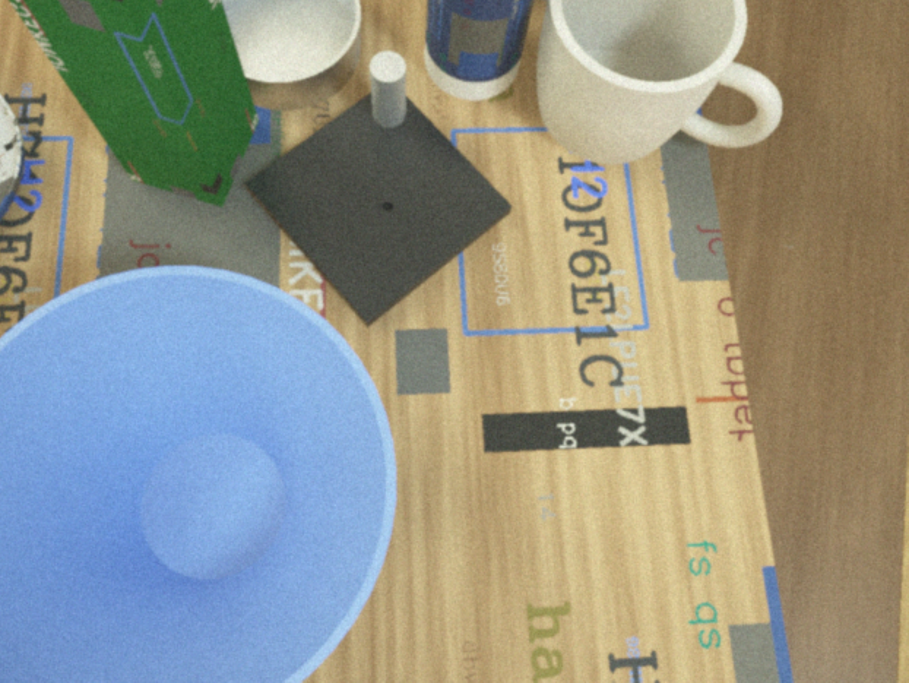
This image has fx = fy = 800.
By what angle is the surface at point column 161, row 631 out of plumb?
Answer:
~30 deg.
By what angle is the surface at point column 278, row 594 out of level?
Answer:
~60 deg.
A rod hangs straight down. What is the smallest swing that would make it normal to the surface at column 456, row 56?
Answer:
~90 deg.
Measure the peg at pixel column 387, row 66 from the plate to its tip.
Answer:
~4 centimeters.
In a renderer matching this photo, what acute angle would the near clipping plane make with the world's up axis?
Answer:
~74 deg.
